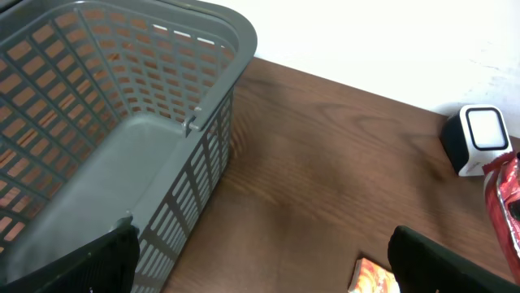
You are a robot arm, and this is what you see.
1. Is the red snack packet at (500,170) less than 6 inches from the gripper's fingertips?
No.
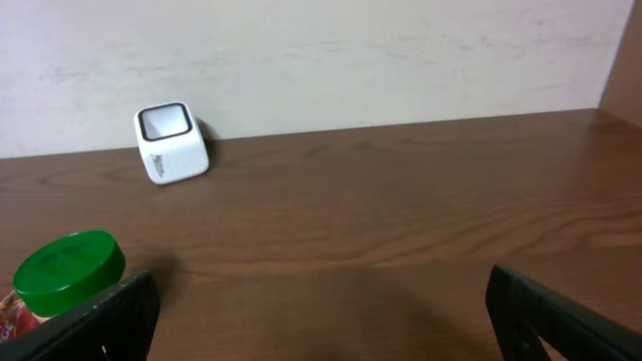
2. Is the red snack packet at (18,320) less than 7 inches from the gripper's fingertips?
No.
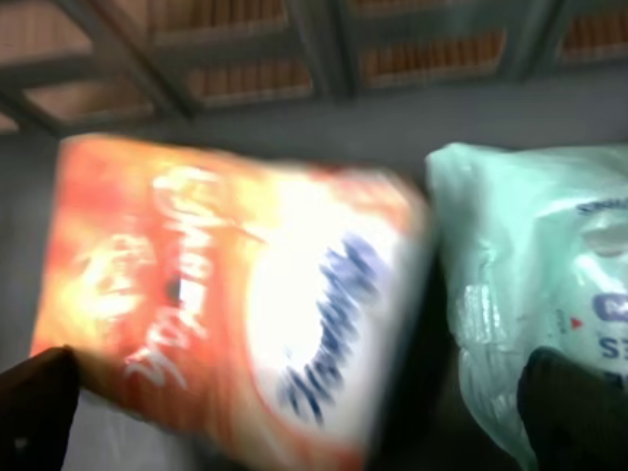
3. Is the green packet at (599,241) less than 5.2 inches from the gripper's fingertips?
Yes.
